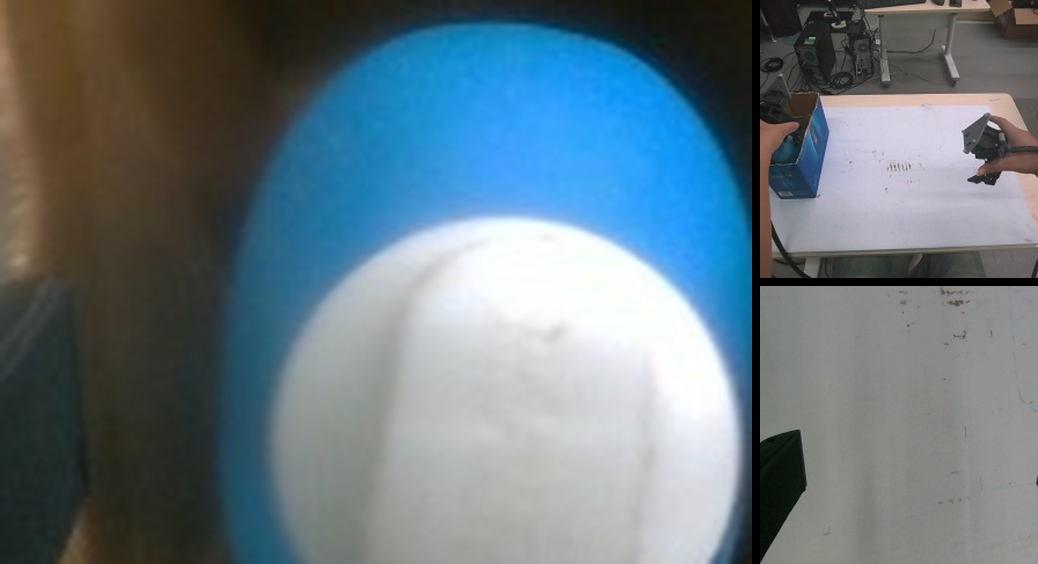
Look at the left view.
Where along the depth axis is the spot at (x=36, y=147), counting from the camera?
11.0 cm.

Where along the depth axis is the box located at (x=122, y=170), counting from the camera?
13.8 cm.

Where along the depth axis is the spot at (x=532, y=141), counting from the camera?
8.8 cm.

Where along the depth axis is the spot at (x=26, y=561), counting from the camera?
8.2 cm.

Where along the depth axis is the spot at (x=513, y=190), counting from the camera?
8.5 cm.

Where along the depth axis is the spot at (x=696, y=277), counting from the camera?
8.7 cm.

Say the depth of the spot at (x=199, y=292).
17.2 cm.

